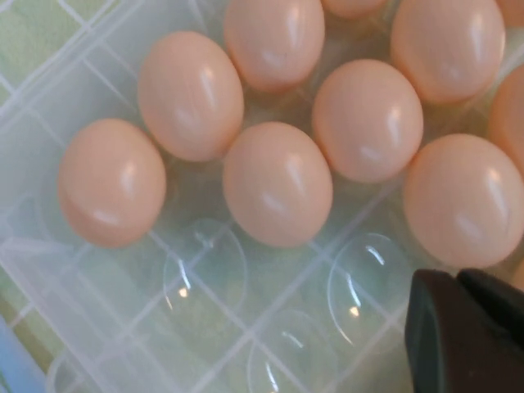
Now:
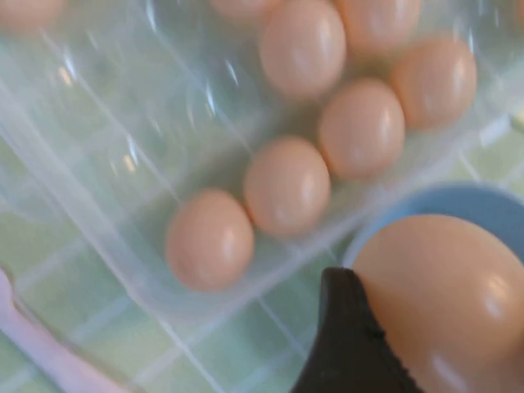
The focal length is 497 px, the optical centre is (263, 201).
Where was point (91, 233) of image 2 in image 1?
out of view
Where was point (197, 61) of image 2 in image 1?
[330, 243]
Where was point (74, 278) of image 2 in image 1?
out of view
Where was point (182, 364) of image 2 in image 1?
out of view
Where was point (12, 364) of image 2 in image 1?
out of view
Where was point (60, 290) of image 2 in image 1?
out of view
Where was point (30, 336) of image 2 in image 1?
out of view
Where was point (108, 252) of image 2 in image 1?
out of view
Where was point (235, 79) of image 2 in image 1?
[379, 257]
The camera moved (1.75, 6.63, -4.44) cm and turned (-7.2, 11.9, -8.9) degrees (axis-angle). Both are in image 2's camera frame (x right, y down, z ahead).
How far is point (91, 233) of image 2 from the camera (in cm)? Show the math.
Same point in image 1: out of view, so can't triangulate
Estimated depth ≈ 25.9 cm
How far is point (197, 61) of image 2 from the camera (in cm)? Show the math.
Same point in image 1: (330, 243)
Lens distortion: small
With the camera's turn undone = (330, 243) rotated by (7.2, -11.9, 8.9) degrees = (224, 182)
Shift in y = 182 - 61 = 121 px
Pixels from centre = 182 - 201 = -19 px
Depth = (focal length × move down - pixels from centre × move ahead) / shift = (497 × 6.63 - (-19) × (-4.44)) / 121 = (3295.11 - 84.36) / 121 = 3210.75 / 121 = 26.5 cm
